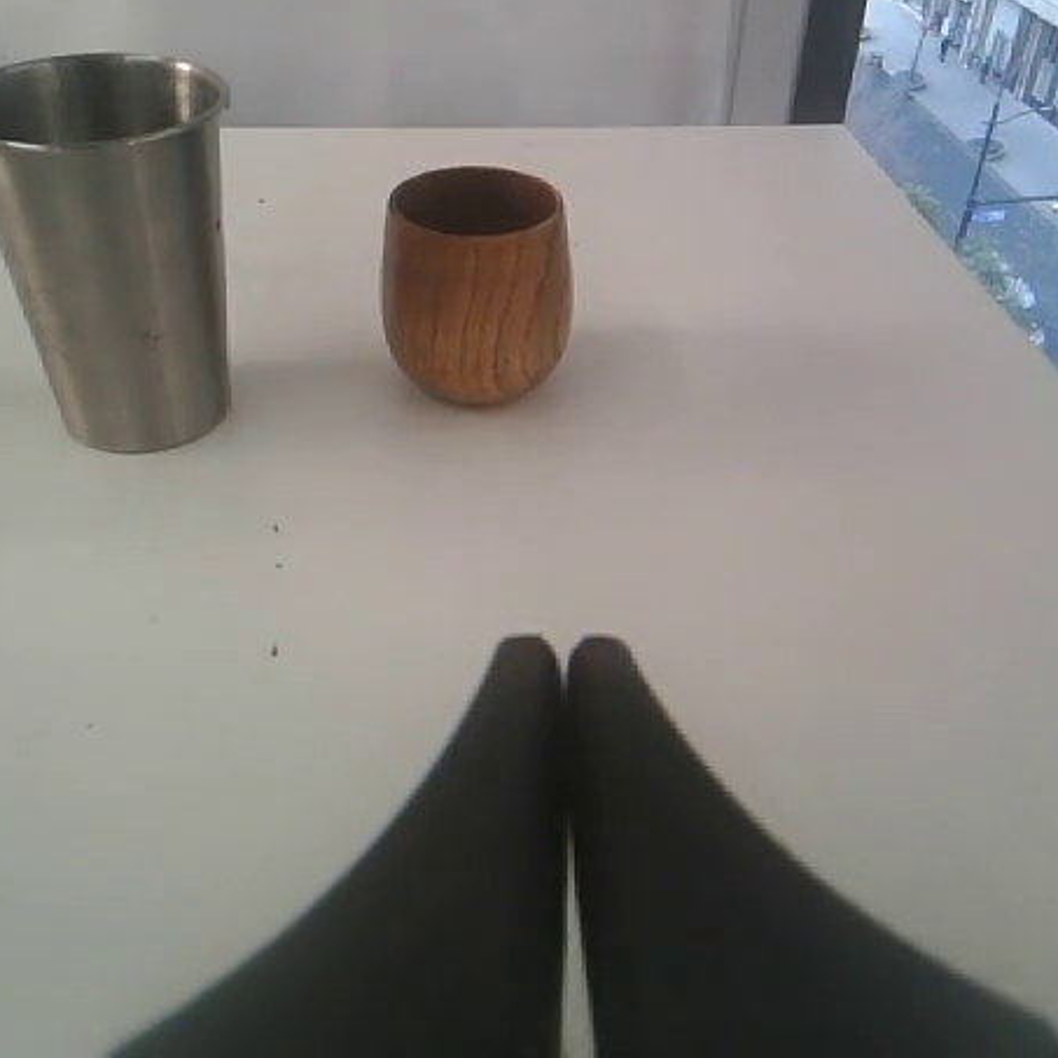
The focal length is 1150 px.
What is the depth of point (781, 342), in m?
0.526
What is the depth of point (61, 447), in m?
0.426
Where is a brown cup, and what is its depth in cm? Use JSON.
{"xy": [477, 276], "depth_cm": 40.8}
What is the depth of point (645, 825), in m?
0.080
